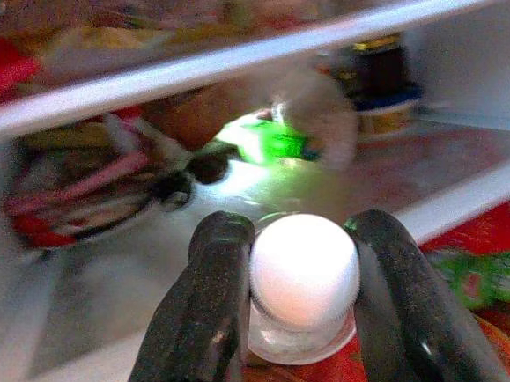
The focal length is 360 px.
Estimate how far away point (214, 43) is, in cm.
15.8
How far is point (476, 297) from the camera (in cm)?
34.6
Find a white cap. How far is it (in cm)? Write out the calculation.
Position in the image: (304, 257)
Edges: (304, 214), (304, 330)
Size in pixels = 330 − 214 = 116 px
True size ≈ 2.8 cm
Depth = focal length × true size / size in pixels = 360 × 2.8 / 116 = 8.7 cm
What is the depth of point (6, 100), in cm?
13.3
